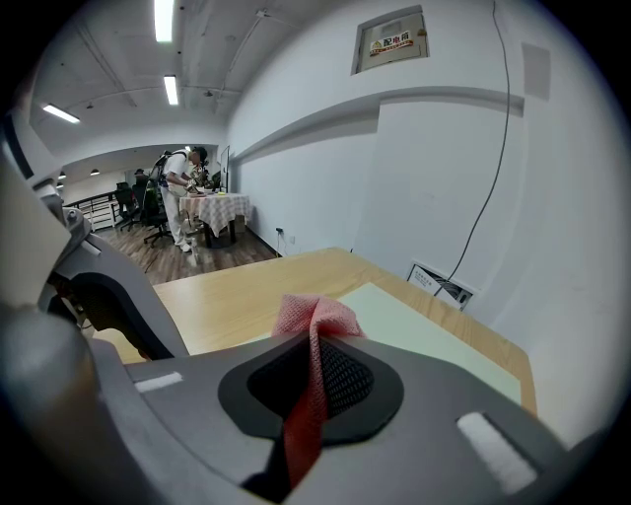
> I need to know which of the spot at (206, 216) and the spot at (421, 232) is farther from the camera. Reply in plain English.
The spot at (206, 216) is further.
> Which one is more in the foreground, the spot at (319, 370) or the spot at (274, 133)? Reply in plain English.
The nearer one is the spot at (319, 370).
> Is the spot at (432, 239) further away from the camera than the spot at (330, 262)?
Yes
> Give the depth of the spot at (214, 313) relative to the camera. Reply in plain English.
Somewhere near 185 mm.
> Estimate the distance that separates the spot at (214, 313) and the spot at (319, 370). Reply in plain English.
Somewhere around 179 mm.
